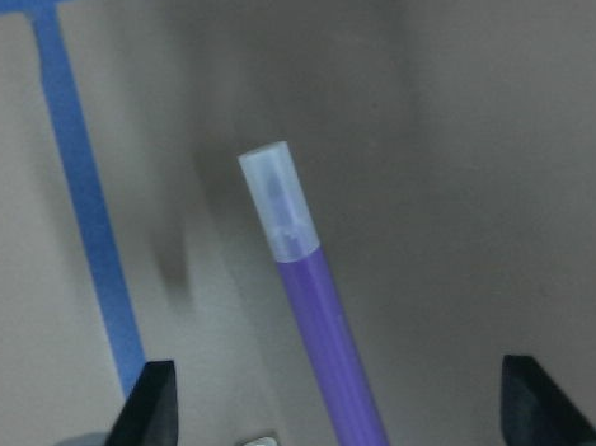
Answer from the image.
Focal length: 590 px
Question: I need to center on the purple pen at (268, 169). Shift left or right?
Answer: left

Question: How big a vertical shift, in the gripper's frame, aims the gripper at the purple pen at (268, 169)? A rough figure will do.
Answer: up 53 mm

Question: If the end effector travels 15 mm straight along where it's pointed, does it stop short of the purple pen at (268, 169)? Reply YES or NO.
Answer: YES

